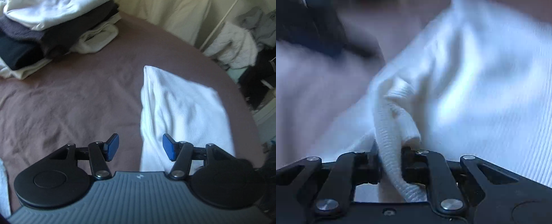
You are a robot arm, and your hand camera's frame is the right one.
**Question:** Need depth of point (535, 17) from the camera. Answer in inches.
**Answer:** 14.4 in

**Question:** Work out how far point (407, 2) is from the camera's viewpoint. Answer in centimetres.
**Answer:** 36.2 cm

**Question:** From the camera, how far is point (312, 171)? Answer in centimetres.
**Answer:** 7.6 cm

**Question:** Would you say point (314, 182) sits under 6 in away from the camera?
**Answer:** Yep

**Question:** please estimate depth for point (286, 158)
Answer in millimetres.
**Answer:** 203 mm

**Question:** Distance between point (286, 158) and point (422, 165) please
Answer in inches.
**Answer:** 7.1 in

